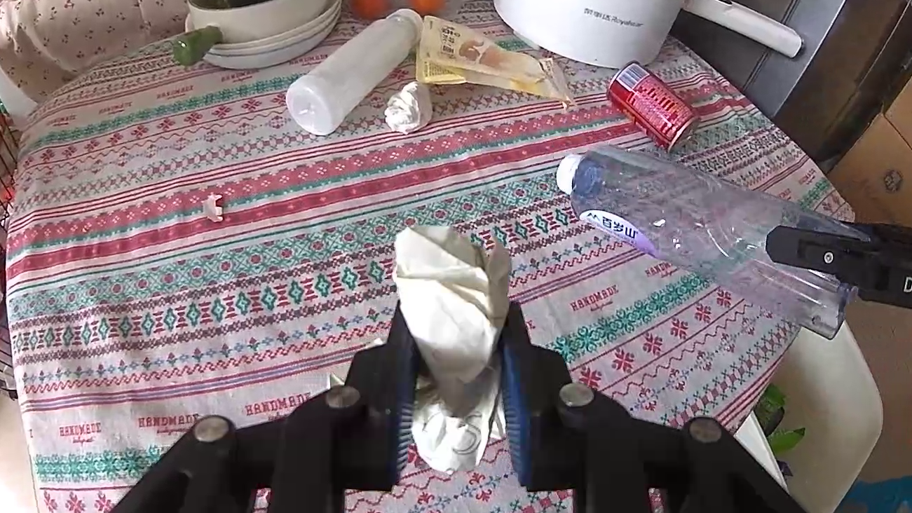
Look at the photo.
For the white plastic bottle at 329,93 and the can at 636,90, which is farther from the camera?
the can
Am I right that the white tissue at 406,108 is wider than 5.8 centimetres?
no
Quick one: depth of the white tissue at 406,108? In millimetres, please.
332 millimetres
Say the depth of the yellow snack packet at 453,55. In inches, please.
14.5 inches
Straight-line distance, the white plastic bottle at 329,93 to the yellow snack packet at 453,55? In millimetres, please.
123 millimetres
